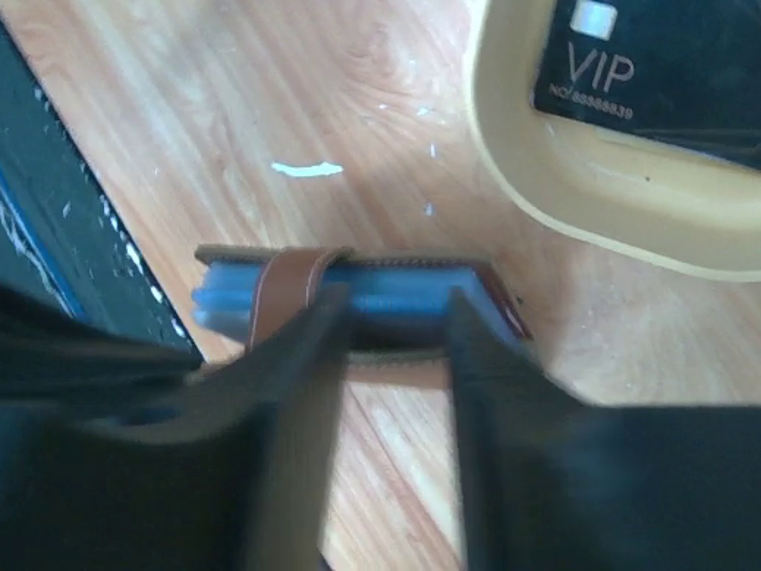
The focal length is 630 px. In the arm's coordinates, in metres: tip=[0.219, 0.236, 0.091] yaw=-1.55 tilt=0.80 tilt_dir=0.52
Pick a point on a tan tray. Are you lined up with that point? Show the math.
Tan tray: pixel (706, 217)
Spot straight below the gripper: (500, 236)
Error right in the picture ≈ 0.063 m
Error up in the picture ≈ 0.012 m
Picture right, in the arm's axes = (cos(yaw), sin(yaw)) = (cos(-1.55), sin(-1.55)) = (0.021, -1.000)
Picture up, in the arm's axes = (-sin(yaw), cos(yaw)) = (1.000, 0.021)
Move = error right × picture right + error up × picture up = 0.063 × (0.021, -1.000) + 0.012 × (1.000, 0.021) = (0.013, -0.063) m
Target = tip + move = (0.219, 0.236) + (0.013, -0.063) = (0.232, 0.173) m
Distance to move = √(0.013² + (-0.063)²) = 0.064 m
Lined up (within 0.02 m)? 0.064 ≥ 0.02, so no
